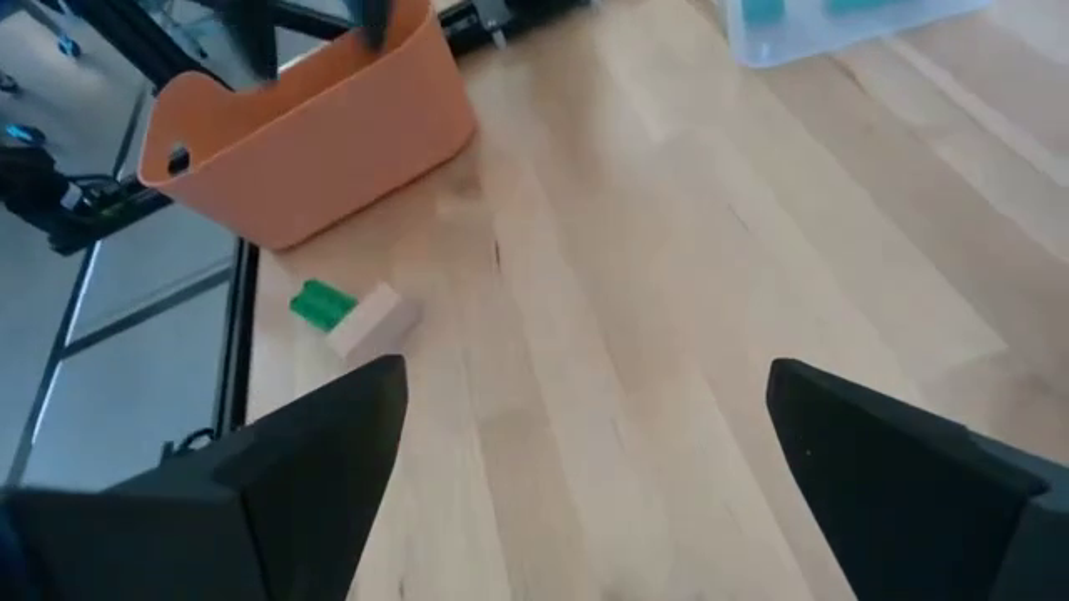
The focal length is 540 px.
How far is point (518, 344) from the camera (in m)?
0.36
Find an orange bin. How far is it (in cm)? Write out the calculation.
Position in the image: (306, 144)
Endpoints: (154, 188), (462, 81)
Size in pixels = √((462 − 154)² + (188 − 81)²) = 326 px
Physical size ≈ 25.1 cm
Distance = focal length × physical size / size in pixels = 540 × 25.1 / 326 = 41.6 cm
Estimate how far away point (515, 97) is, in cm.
50.5
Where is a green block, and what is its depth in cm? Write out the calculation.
Position in the image: (321, 303)
Endpoints: (312, 325), (331, 287)
Size in pixels = √((331 − 312)² + (325 − 287)²) = 42 px
Physical size ≈ 3.3 cm
Distance = focal length × physical size / size in pixels = 540 × 3.3 / 42 = 42.4 cm
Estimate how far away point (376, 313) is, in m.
0.38
